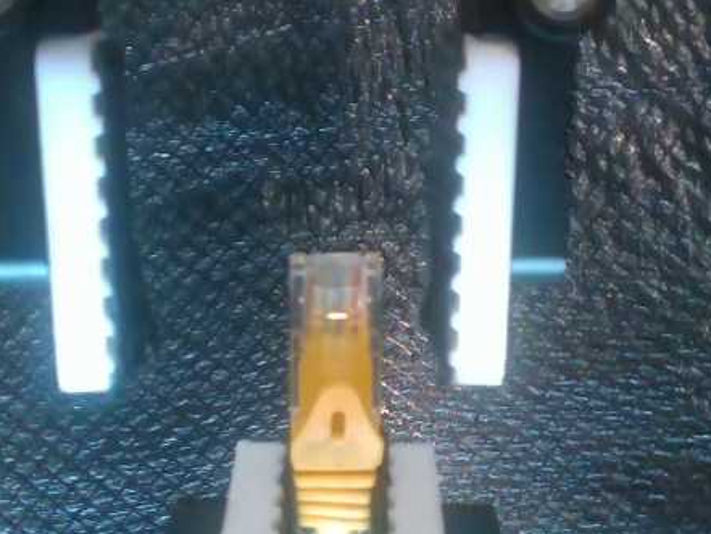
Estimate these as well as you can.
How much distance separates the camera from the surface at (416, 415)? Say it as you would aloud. forty-four centimetres
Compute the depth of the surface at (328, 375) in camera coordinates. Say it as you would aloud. thirteen centimetres
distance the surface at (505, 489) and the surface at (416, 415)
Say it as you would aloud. five centimetres
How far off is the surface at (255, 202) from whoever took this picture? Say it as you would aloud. forty-four centimetres
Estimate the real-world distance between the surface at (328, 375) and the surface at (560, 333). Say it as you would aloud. thirty-three centimetres
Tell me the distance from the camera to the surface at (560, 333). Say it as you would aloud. forty-four centimetres
